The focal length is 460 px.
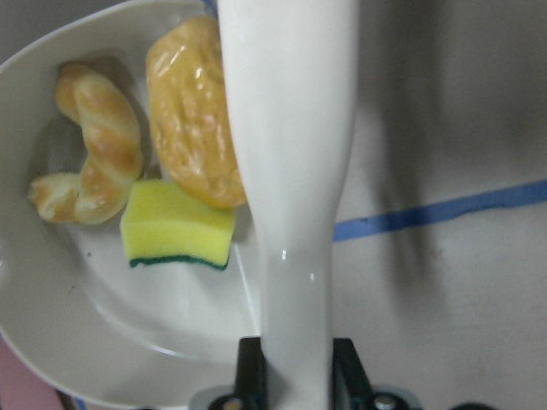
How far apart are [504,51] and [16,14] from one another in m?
0.286

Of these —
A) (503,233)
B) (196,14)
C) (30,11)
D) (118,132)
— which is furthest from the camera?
(30,11)

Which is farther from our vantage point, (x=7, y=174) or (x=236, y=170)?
(x=7, y=174)

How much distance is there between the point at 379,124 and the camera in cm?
21.7

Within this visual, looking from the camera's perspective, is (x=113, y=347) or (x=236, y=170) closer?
(x=236, y=170)

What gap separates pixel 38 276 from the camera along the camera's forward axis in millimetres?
291

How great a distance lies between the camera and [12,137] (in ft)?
0.890

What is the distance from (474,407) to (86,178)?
0.770 ft

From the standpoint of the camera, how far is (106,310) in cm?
31.3

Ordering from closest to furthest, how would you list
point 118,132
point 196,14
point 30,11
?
point 196,14 < point 118,132 < point 30,11

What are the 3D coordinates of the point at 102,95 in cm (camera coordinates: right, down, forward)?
(-9.7, -6.2, 25.5)

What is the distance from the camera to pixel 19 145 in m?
0.277

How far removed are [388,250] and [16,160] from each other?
0.229 m

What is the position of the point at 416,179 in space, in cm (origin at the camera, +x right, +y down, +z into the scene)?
(6.8, -1.2, 21.9)

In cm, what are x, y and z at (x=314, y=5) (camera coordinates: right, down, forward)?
(1.1, -5.4, 12.3)

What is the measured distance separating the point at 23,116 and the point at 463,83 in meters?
0.243

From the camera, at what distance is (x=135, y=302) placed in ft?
1.024

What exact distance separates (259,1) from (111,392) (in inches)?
9.68

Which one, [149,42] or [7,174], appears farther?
[7,174]

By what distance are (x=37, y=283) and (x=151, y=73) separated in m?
0.163

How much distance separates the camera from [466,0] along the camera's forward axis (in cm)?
18.5

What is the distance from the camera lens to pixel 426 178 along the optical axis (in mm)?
217

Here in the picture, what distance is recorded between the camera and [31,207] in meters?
0.292
